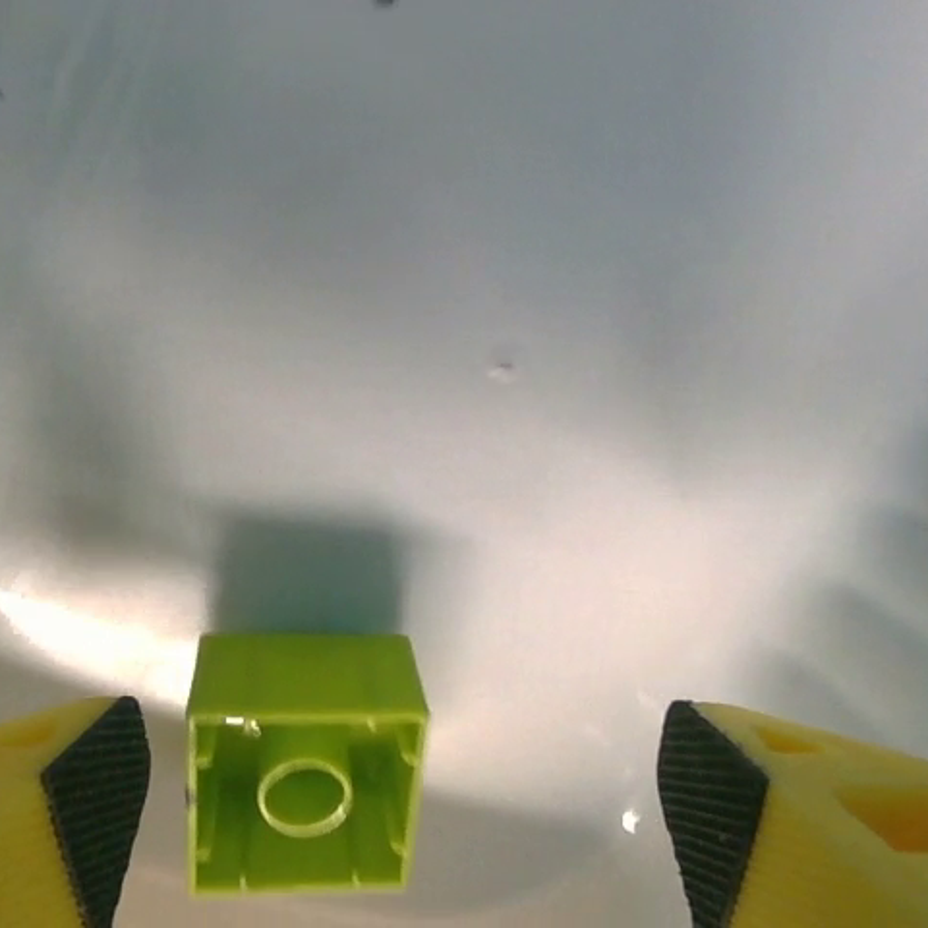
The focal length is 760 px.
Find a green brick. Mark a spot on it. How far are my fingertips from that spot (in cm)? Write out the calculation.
Where the fingertips would meet: pixel (402, 739), depth ≈ 9.3 cm
Green brick: pixel (304, 724), depth ≈ 10.1 cm
Forward = object depth − fingertip depth = 10.1 − 9.3 = 0.8 cm
Right of the fingertips ≈ -1.3 cm
Down from the fingertips ≈ 0.1 cm
Total distance = √(forward² + right² + down²) = √(0.8² + (-1.3)² + 0.1²) = 1.5 cm
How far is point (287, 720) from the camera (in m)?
0.096
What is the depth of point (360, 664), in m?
0.109
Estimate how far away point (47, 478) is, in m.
0.104
